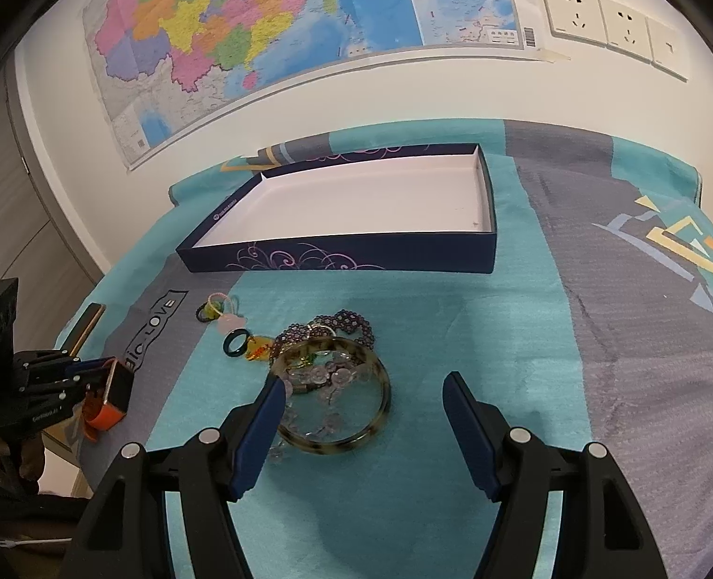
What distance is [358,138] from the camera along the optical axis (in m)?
0.386

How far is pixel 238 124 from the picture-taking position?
434 mm

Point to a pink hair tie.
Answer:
[218,304]

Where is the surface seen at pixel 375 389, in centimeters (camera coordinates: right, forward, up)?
(0.9, 13.8, -5.0)

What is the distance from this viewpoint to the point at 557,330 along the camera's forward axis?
0.130 m

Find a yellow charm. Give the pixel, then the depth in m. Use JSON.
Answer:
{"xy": [259, 349], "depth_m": 0.165}

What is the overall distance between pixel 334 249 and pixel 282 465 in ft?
0.462

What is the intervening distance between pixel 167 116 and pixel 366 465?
2.300 ft

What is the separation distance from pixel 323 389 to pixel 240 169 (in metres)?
0.482

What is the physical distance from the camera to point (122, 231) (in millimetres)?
805

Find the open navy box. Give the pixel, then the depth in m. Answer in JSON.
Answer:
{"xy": [341, 259], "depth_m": 0.205}

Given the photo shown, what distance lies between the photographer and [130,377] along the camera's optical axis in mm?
184

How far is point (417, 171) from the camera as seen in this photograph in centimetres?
31.1

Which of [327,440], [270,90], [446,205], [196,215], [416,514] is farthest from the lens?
[196,215]

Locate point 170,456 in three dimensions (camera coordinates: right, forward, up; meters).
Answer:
(-0.056, 0.061, -0.048)

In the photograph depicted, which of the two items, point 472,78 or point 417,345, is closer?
point 417,345

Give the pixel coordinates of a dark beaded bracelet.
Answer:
[348, 322]

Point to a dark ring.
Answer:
(236, 344)

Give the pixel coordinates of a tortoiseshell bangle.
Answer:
(334, 440)

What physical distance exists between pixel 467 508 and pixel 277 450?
3.69 inches

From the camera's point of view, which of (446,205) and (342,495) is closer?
(342,495)

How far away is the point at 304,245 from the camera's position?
0.670 ft

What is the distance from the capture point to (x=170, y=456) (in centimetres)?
6.2
